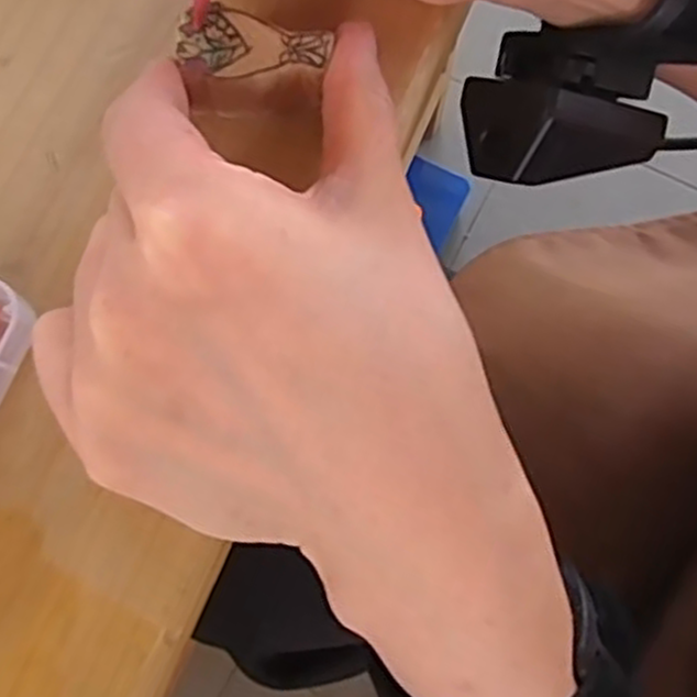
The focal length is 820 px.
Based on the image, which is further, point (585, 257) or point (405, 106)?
point (585, 257)

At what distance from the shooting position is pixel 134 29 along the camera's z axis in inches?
8.49

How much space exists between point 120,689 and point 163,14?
0.549ft

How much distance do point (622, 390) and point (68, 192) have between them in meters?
0.23

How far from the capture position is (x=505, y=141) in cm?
23.3

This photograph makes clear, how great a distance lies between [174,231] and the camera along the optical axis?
0.15 m

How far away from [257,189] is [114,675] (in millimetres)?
112

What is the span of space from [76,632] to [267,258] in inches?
3.88

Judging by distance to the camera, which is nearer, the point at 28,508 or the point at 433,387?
the point at 433,387

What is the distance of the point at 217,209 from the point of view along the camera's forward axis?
147 millimetres

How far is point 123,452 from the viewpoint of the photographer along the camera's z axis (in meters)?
0.17

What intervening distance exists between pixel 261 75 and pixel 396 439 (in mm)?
94

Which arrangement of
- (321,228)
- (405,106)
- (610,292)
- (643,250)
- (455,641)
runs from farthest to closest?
(643,250)
(610,292)
(405,106)
(455,641)
(321,228)

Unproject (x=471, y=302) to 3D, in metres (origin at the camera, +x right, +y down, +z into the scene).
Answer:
(0.054, -0.021, 0.369)

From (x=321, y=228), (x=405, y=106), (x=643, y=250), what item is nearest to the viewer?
(x=321, y=228)

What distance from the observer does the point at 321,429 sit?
163 millimetres

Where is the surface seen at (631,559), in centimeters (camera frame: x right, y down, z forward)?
(10.8, 8.0, 33.5)

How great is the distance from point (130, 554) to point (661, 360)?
24.7 cm

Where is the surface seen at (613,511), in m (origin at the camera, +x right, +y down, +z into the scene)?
(0.102, 0.062, 0.334)

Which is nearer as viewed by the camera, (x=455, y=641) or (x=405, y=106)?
(x=455, y=641)

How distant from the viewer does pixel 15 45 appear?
0.712 ft

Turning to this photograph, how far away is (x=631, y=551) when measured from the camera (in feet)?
1.10

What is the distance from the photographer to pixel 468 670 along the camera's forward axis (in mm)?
184
